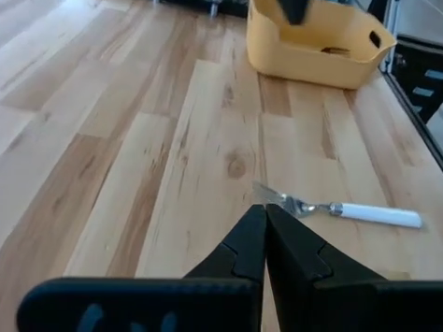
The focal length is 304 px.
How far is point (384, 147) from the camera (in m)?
0.372
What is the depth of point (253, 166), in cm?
29.9
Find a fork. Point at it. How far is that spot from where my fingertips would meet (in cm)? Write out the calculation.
Where the fingertips would meet: at (268, 219), depth ≈ 11.0 cm
Fork: at (341, 210), depth ≈ 27.4 cm
Forward = object depth − fingertip depth = 27.4 − 11.0 = 16.4 cm
Right of the fingertips ≈ 8.2 cm
Down from the fingertips ≈ 2.0 cm
Distance = √(forward² + right² + down²) = √(16.4² + 8.2² + 2.0²) = 18.4 cm
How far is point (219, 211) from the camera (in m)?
0.253
